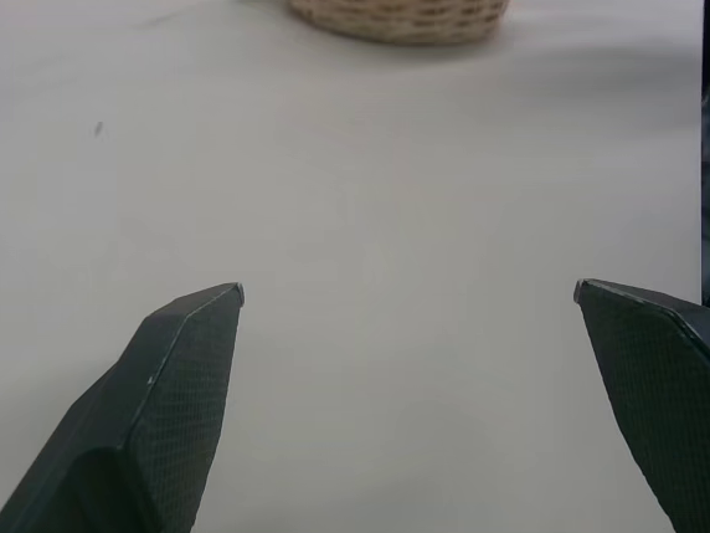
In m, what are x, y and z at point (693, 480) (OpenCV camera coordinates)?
(0.047, 0.030, 0.068)

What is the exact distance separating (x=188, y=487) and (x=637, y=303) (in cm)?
7.7

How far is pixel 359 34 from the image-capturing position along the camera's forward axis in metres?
0.37

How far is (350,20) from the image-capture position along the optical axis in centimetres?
36.3

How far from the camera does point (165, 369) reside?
0.07 m

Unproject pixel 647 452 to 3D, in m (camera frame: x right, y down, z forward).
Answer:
(0.047, 0.030, 0.079)

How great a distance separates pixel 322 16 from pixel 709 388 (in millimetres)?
378

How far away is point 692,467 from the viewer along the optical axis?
2.68 inches

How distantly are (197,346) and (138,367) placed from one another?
0.48 inches

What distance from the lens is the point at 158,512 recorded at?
0.06 metres

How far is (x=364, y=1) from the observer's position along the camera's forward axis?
13.80 inches

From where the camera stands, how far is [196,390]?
0.07m

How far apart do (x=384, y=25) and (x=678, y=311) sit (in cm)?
34.0

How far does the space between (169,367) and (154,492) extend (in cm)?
1.6

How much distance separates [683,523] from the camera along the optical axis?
0.235 feet

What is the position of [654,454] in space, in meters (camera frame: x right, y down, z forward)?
(0.047, 0.030, 0.077)

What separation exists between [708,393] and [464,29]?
1.194 feet

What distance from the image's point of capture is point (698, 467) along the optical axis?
0.07m
